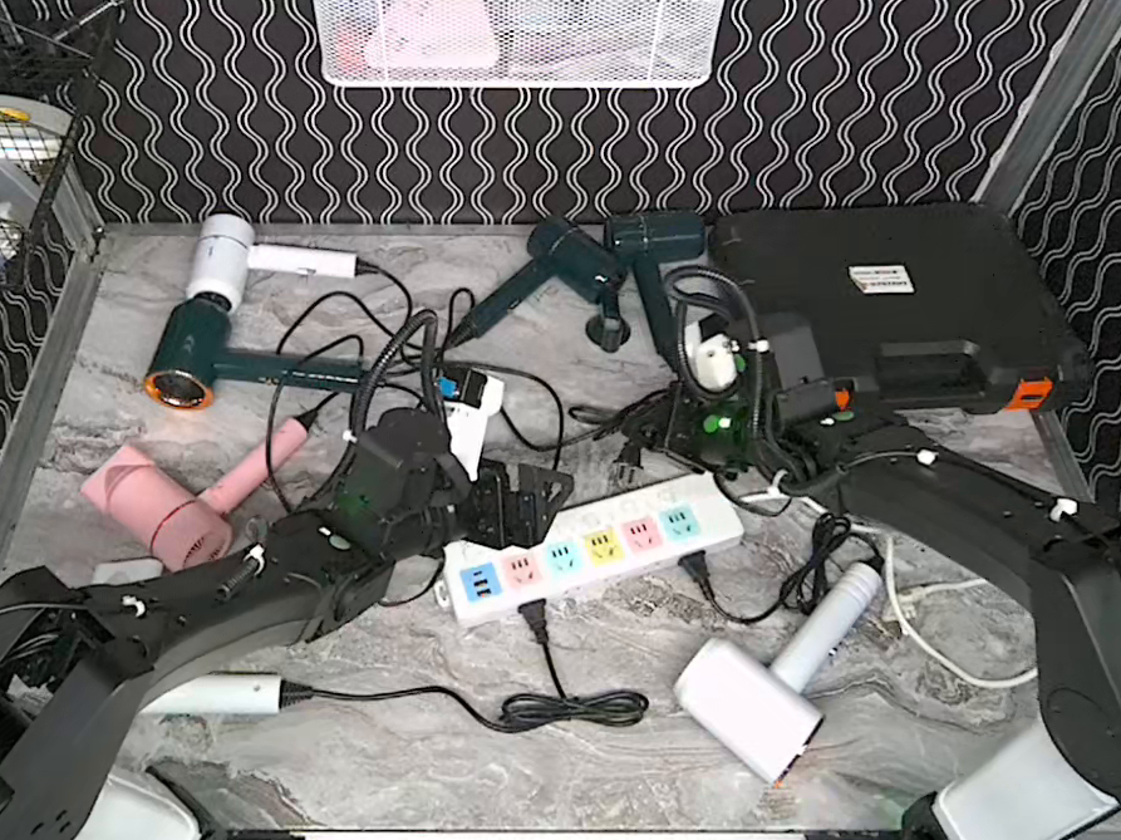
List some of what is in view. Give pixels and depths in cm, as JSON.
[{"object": "black cable front right dryer", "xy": [809, 580], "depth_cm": 92.3}, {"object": "black cable front left dryer", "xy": [568, 705], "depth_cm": 83.6}, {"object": "pink triangle card", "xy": [438, 15], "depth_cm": 93.3}, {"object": "white bottle in mesh basket", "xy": [1, 207], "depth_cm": 81.0}, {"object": "white hair dryer", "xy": [753, 708], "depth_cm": 81.2}, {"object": "black plastic tool case", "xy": [945, 291], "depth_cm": 107.5}]
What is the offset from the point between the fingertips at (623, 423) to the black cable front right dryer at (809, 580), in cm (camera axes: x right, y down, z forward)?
18.4, 15.5, 0.5
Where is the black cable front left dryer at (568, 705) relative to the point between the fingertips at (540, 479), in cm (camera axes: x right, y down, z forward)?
2.3, 19.8, -2.3
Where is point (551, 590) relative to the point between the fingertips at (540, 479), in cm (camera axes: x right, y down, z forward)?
1.4, 11.5, 4.5
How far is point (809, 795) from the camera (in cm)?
81.1
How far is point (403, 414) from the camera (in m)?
0.706
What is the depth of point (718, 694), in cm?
81.6
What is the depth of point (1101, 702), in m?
0.465
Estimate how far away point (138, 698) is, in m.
0.458
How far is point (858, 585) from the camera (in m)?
0.897
